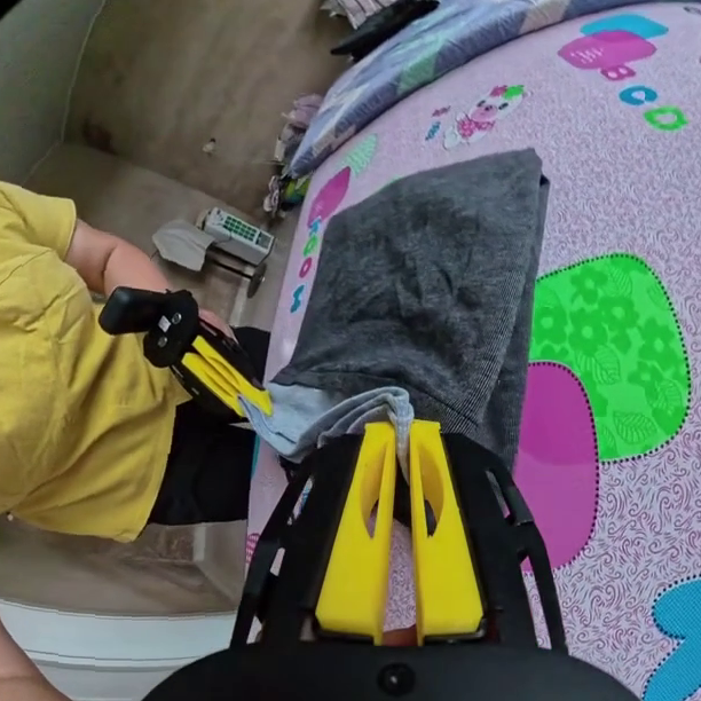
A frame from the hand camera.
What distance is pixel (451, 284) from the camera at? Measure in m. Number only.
0.23
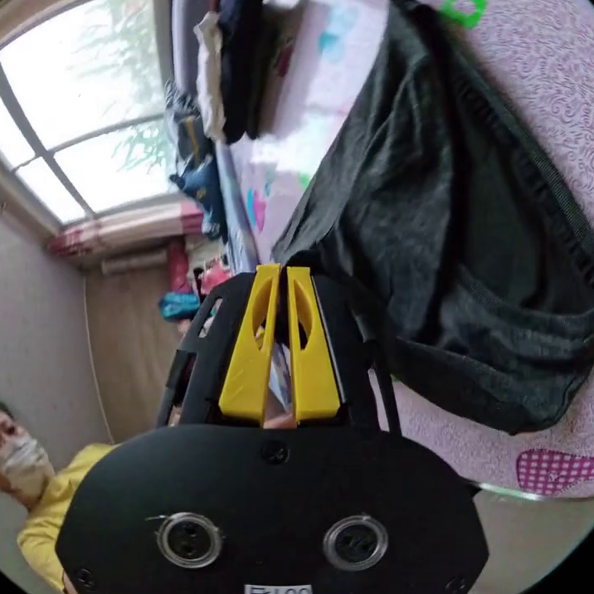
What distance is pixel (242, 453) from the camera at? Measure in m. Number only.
0.05
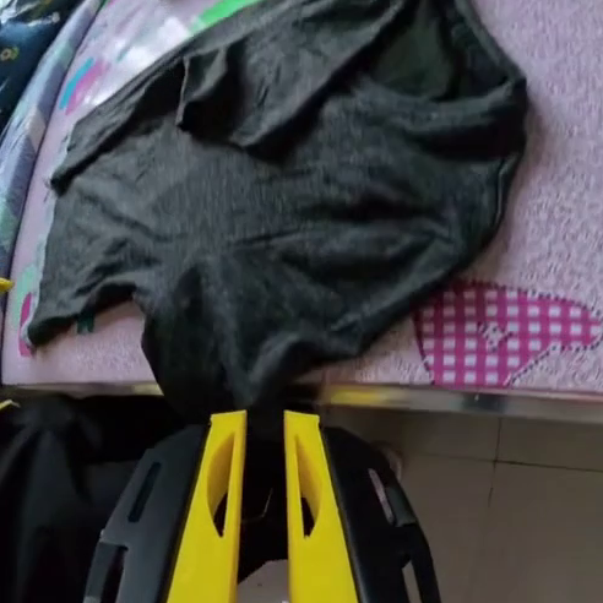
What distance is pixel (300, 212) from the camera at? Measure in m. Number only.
0.21
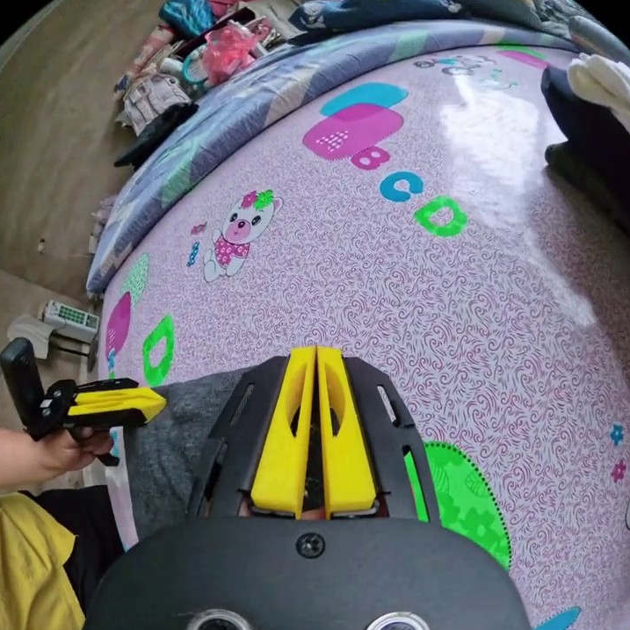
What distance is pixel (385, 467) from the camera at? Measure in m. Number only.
0.06
